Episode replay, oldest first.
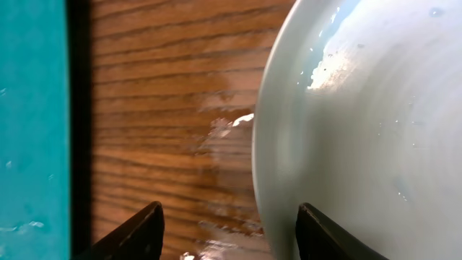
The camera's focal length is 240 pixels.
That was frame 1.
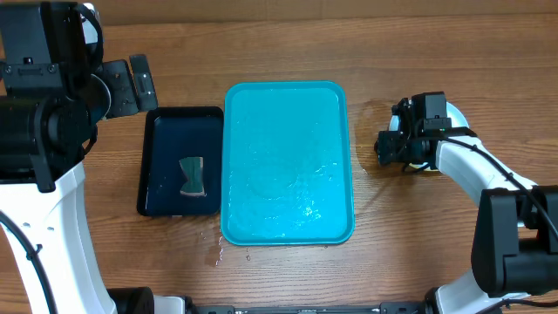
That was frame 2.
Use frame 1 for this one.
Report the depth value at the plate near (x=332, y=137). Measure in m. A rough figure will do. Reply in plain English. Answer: Roughly 0.10 m.
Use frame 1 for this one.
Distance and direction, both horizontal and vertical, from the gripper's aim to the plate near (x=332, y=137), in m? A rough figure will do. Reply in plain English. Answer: Move the gripper 0.04 m to the right and 0.03 m up.
